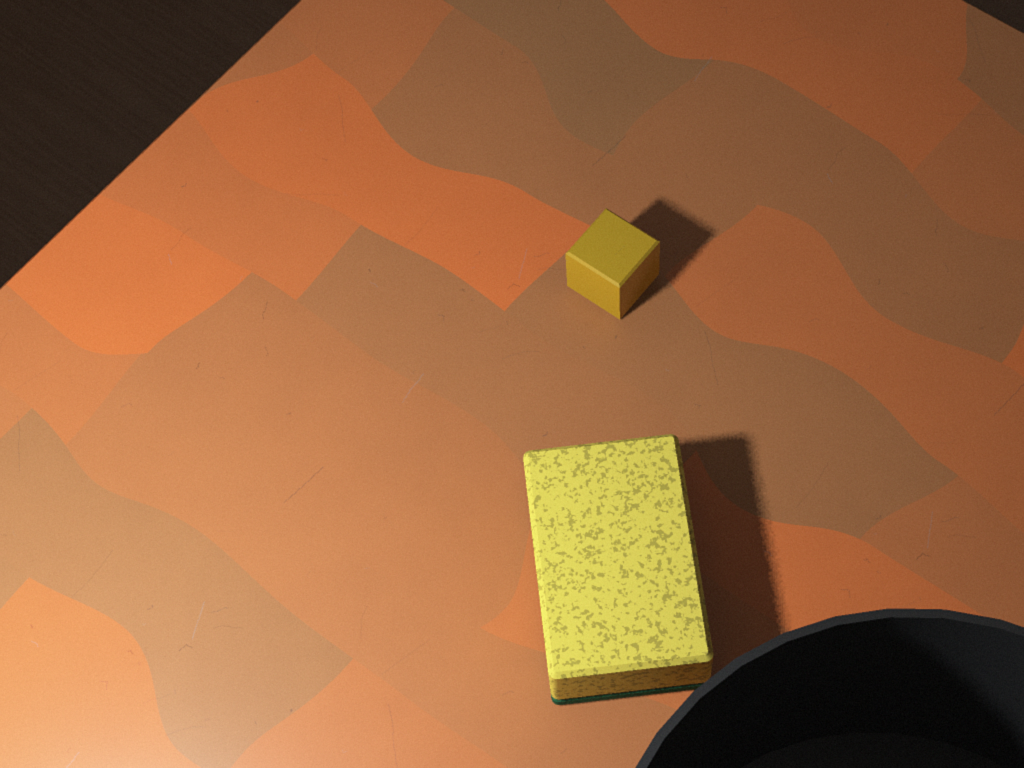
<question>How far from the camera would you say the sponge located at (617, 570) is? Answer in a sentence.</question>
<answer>The depth is 685 mm.</answer>
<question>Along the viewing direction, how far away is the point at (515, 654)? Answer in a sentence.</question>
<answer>That's 706 mm.</answer>
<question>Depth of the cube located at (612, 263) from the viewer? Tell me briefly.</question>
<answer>Somewhere near 753 mm.</answer>
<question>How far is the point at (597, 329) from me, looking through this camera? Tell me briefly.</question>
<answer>Roughly 771 mm from the viewpoint.</answer>
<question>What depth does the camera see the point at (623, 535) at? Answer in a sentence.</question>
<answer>I'd estimate 691 mm.</answer>
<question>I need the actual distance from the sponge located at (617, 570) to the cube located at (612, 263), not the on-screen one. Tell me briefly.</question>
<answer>Approximately 137 mm.</answer>
